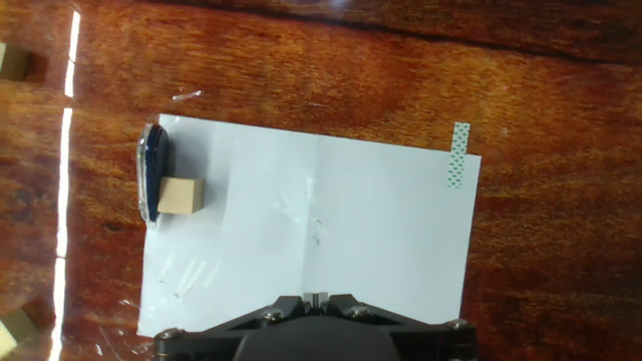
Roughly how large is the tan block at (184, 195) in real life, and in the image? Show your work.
Actual span: about 3.7 cm
Opposite edges: (160, 194), (203, 196)
Span in pixels = sqrt((203 - 160)^2 + (196 - 194)^2) = 43 px
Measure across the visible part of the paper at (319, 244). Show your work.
Actual span: about 28.9 cm
Opposite edges: (157, 225), (464, 262)
Span in pixels = sqrt((464 - 157)^2 + (262 - 225)^2) = 309 px
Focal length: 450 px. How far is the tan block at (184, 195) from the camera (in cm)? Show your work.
Depth = focal length * actual span / span in pixels = 450 * 3.7 / 43 = 38.7 cm
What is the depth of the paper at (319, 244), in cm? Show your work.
Depth = focal length * actual span / span in pixels = 450 * 28.9 / 309 = 42.1 cm
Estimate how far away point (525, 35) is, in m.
0.406
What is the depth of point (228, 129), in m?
0.420
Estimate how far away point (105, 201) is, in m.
0.428
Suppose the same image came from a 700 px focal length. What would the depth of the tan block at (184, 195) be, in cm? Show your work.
Depth = focal length * actual span / span in pixels = 700 * 3.7 / 43 = 60.2 cm
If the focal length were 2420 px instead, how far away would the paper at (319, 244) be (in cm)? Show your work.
Depth = focal length * actual span / span in pixels = 2420 * 28.9 / 309 = 226.3 cm
